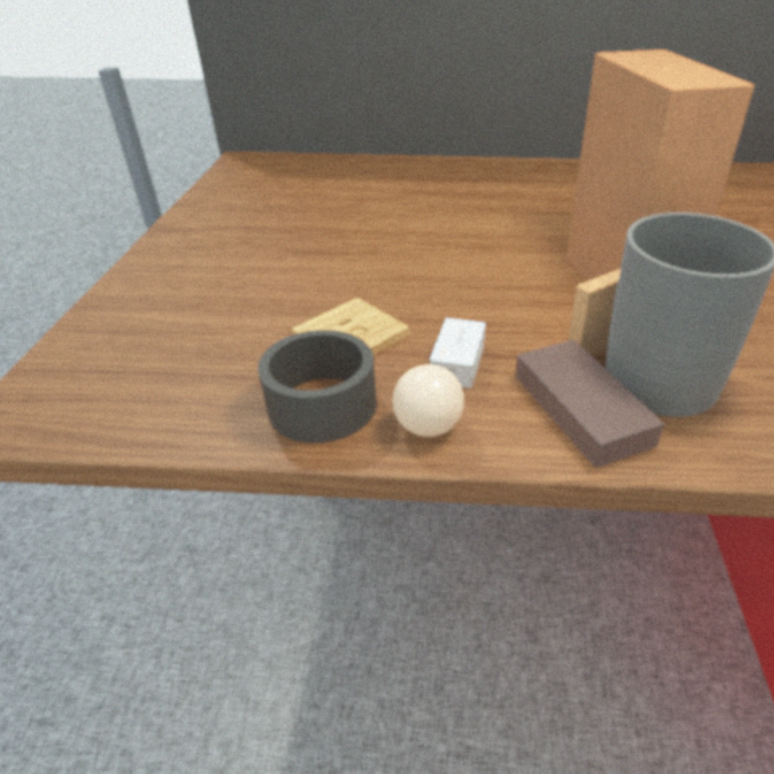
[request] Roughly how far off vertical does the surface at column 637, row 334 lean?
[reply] 2 degrees
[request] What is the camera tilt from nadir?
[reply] 51 degrees
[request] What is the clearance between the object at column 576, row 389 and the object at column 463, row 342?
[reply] 0.036 m
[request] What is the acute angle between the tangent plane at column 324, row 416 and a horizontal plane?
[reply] 90 degrees
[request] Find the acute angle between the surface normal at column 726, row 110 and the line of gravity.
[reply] 90 degrees
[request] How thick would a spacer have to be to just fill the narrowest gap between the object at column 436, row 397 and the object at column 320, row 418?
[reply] 0.021 m
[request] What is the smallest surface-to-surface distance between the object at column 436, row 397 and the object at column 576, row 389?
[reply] 0.070 m
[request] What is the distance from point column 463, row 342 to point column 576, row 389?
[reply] 0.113 m
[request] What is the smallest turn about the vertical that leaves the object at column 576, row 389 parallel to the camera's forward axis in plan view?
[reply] 18 degrees
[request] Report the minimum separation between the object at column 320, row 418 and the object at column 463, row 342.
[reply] 0.051 m
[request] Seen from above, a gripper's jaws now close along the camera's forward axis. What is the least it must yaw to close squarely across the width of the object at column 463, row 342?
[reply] 74 degrees
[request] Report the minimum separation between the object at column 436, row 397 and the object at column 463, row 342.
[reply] 0.029 m
